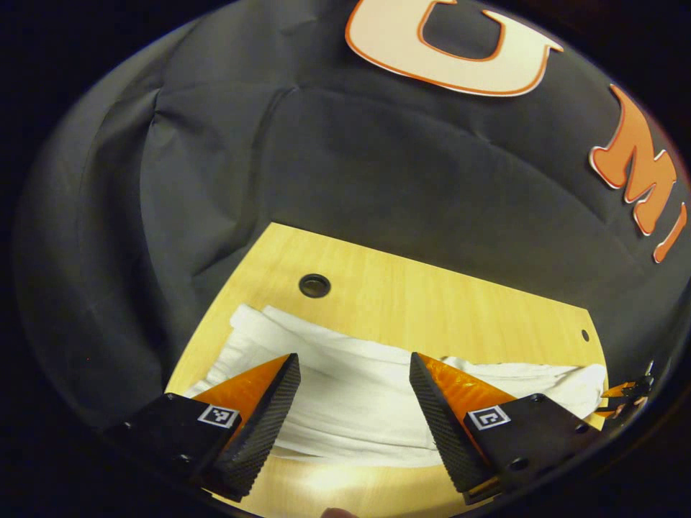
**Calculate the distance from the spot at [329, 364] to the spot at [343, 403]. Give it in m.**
About 0.066 metres

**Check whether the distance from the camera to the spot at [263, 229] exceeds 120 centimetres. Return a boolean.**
False

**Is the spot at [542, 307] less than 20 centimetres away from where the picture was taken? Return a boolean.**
False

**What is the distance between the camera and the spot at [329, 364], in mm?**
About 287 millimetres

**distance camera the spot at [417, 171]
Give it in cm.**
About 33.6 centimetres

